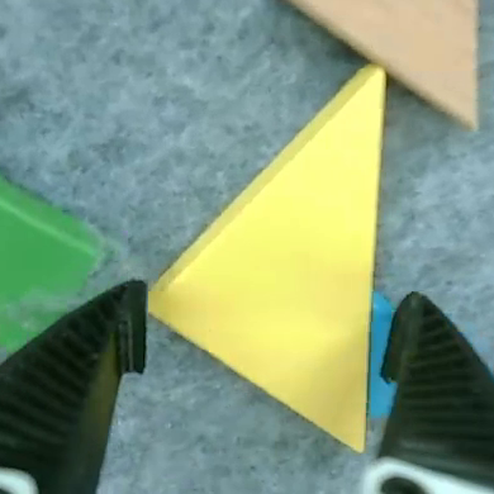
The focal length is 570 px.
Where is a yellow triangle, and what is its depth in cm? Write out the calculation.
Position in the image: (267, 291)
Edge pixels: (189, 248), (373, 258)
Apparent span = sqrt((373 - 189)^2 + (258 - 248)^2) = 184 px
True span: about 3.7 cm
Distance from the camera = focal length * true span / apparent span = 570 * 3.7 / 184 = 11.5 cm
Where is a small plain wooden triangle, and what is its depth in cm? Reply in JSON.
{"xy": [403, 9], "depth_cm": 9.9}
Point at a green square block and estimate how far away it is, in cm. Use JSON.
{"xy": [0, 262], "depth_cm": 12.0}
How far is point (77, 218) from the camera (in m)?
0.124
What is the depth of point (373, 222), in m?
0.112
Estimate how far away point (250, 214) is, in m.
0.113
